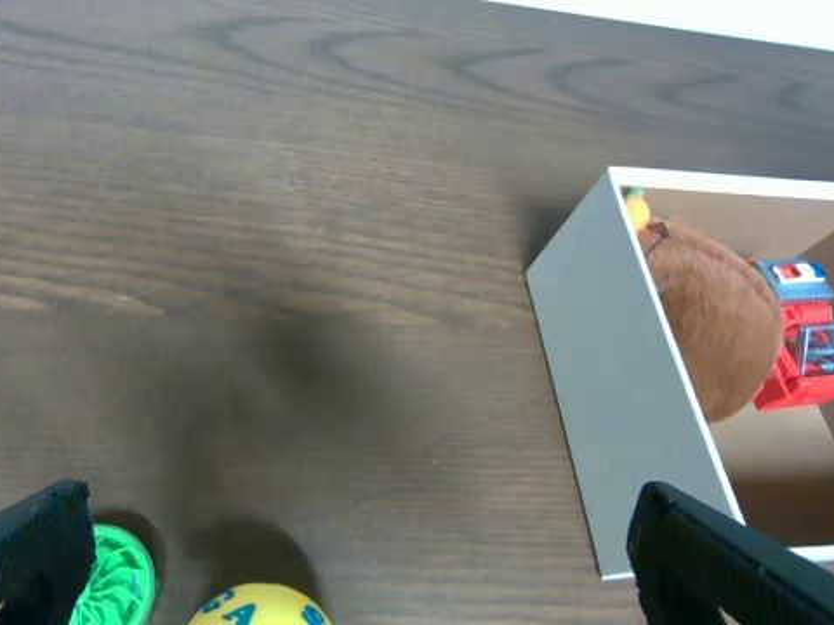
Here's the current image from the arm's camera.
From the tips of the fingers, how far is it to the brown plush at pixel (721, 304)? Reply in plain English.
The gap from the gripper tips to the brown plush at pixel (721, 304) is around 257 mm.

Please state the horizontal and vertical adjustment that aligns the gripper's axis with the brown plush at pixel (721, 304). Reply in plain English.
Aligning the claw with the brown plush at pixel (721, 304) in the end effector's frame takes 180 mm right and 44 mm down.

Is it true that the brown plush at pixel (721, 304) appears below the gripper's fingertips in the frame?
No.

